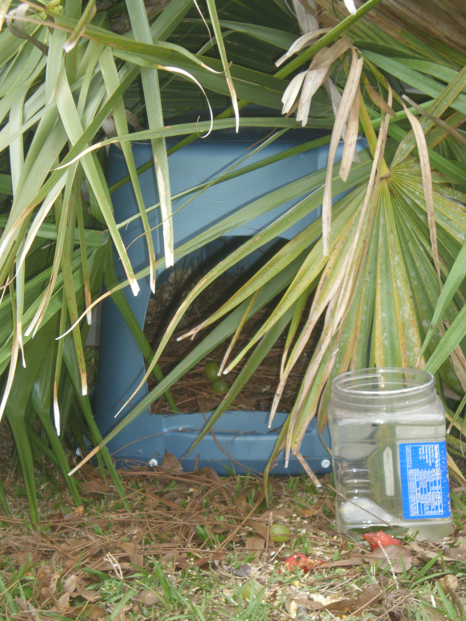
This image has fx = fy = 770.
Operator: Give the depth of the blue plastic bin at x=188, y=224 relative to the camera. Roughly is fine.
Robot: The camera is 46 inches from the blue plastic bin at x=188, y=224.
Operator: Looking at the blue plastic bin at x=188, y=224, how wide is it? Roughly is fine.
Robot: It's about 16 inches across.
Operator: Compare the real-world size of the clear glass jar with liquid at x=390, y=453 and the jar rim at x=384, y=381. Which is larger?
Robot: That would be the clear glass jar with liquid.
